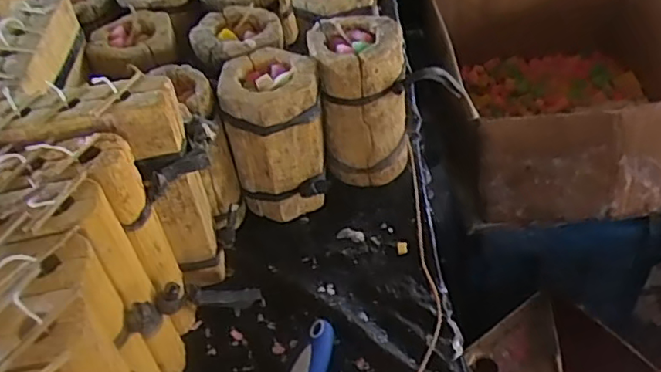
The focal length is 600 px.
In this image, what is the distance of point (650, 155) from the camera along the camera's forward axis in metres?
0.769

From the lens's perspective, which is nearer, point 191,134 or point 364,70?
point 191,134

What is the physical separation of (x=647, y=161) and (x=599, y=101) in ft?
0.967

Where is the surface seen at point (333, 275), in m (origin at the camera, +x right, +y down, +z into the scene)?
(0.003, 0.085, 0.577)

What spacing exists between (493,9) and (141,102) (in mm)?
785

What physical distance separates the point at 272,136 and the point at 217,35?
13.9 cm

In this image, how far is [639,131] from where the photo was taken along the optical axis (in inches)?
29.60

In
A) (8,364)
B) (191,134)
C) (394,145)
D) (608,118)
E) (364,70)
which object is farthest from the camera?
(608,118)

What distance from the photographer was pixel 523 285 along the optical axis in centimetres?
101.7

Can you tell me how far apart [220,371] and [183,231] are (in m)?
0.126

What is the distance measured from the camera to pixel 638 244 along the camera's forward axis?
38.06 inches

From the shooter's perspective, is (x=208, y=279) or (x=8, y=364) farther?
(x=208, y=279)

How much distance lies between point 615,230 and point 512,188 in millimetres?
252

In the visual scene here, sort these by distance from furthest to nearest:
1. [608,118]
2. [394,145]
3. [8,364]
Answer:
[608,118] > [394,145] > [8,364]

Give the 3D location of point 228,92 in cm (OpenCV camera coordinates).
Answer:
(-9.1, -8.4, 53.9)

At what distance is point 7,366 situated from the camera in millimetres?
301

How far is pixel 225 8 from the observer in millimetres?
648

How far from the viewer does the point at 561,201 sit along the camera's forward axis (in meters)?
0.819

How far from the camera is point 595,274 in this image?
101.4 centimetres

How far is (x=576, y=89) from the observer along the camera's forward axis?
1073mm

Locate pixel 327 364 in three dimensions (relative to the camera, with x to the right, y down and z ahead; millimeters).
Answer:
(-2, 148, 501)

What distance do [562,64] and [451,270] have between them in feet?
1.459
